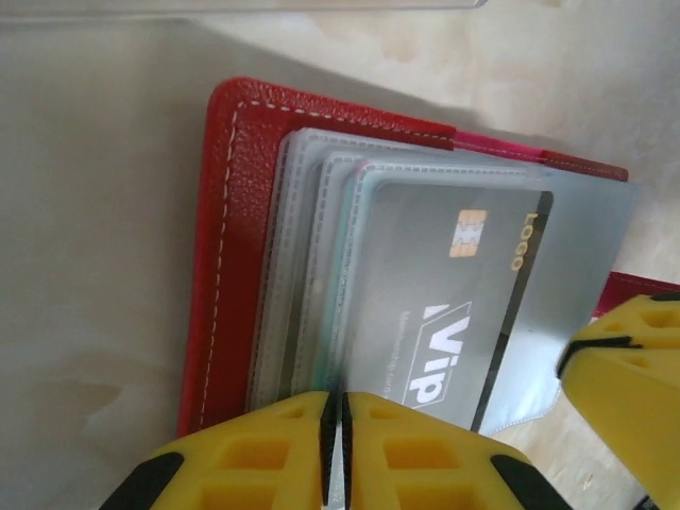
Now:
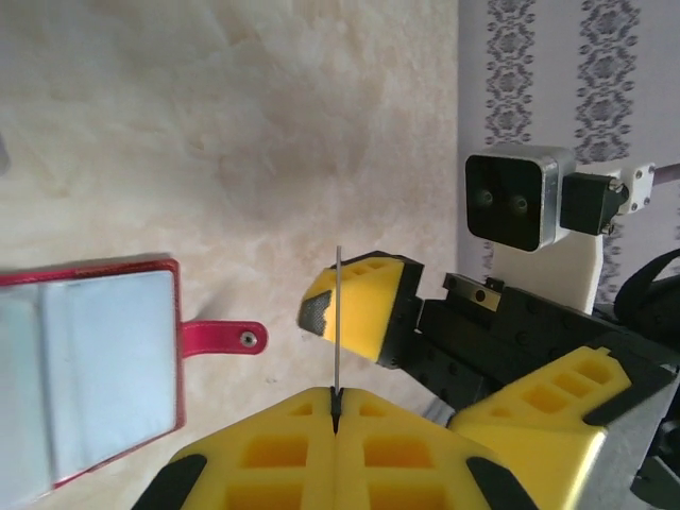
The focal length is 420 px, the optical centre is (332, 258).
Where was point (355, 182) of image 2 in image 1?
out of view
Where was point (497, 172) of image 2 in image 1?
moved
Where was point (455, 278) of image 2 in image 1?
moved
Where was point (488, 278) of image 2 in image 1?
moved
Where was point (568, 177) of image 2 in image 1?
moved
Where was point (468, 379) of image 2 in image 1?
out of view
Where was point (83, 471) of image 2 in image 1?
hidden
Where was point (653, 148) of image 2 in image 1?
out of view
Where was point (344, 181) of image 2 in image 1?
out of view
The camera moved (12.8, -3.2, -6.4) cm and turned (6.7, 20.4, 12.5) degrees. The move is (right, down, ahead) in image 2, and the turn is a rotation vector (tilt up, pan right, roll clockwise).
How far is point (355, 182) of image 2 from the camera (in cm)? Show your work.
Match in image 1: out of view, so can't triangulate
Depth ≈ 41.8 cm
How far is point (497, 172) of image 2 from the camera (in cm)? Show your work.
Match in image 1: it moved, so can't triangulate
Depth ≈ 18.0 cm
